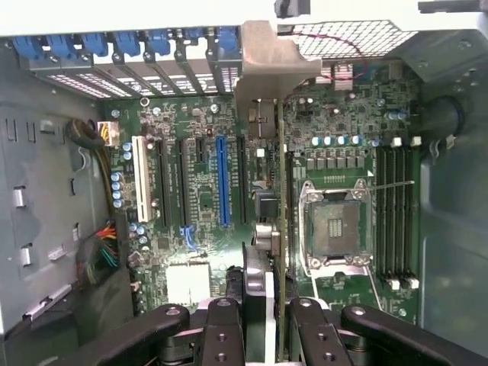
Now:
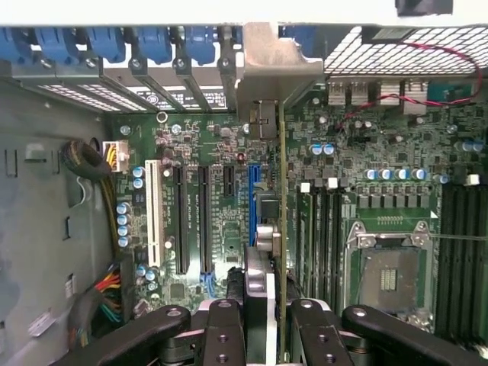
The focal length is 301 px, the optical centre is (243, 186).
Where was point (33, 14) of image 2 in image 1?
[47, 27]
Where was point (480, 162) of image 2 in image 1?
[406, 129]
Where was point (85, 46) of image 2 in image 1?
[80, 46]
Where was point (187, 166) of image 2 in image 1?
[167, 141]
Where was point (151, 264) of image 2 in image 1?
[140, 220]
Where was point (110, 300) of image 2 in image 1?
[109, 247]
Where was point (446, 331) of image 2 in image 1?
[385, 269]
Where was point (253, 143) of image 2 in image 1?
[219, 120]
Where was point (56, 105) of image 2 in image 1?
[60, 92]
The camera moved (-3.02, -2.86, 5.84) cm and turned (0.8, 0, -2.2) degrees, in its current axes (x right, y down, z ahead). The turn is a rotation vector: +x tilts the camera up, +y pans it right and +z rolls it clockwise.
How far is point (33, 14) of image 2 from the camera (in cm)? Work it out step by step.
Match in image 1: (47, 27)
Lens distortion: small
Corrected for the turn = (47, 27) rotated by (-0.8, 0, 2.2) degrees = (55, 25)
Disparity in x = 55 - 33 = 22 px
Pixels from centre = 55 - 243 = -188 px
Depth = (focal length * move right - pixels from centre * move ahead) / disparity = (301 * (-3.02) - (-188) * 5.84) / 22 = (-909.02 - (-1097.92)) / 22 = 188.9 / 22 = 8.6 cm
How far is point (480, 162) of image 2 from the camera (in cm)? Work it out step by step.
Match in image 1: (406, 129)
Lens distortion: small
Corrected for the turn = (406, 129) rotated by (-0.8, 0, 2.2) degrees = (408, 140)
Disparity in x = 408 - 480 = -72 px
Pixels from centre = 408 - 243 = 165 px
Depth = (focal length * move right - pixels from centre * move ahead) / disparity = (301 * (-3.02) - 165 * 5.84) / (-72) = (-909.02 - 963.6) / (-72) = -1872.62 / (-72) = 26.0 cm
